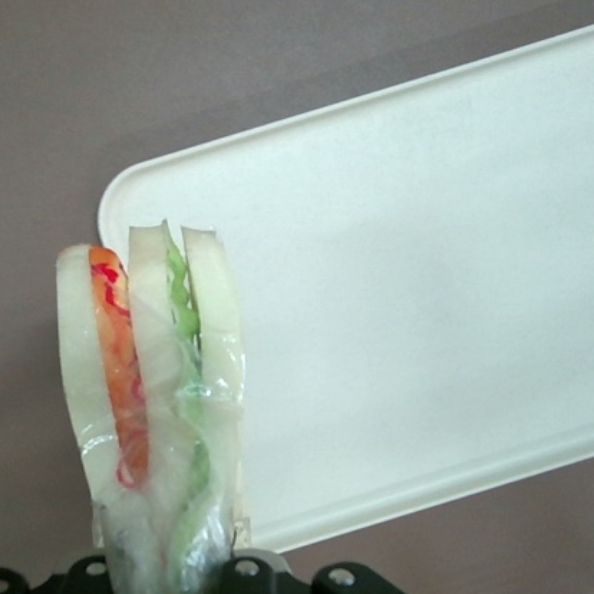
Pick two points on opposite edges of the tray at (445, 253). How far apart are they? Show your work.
Physical size ≈ 26.9 cm
Edges: (378, 92), (499, 484)
Apparent size = sqrt((499 - 378)^2 + (484 - 92)^2) = 410 px
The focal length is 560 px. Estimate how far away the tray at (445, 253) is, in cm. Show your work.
Distance = focal length * physical size / apparent size = 560 * 26.9 / 410 = 36.7 cm
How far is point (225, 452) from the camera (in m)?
0.14
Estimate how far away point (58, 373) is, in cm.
35.1
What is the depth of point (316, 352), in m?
0.35
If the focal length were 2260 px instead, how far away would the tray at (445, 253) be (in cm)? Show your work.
Distance = focal length * physical size / apparent size = 2260 * 26.9 / 410 = 148.3 cm
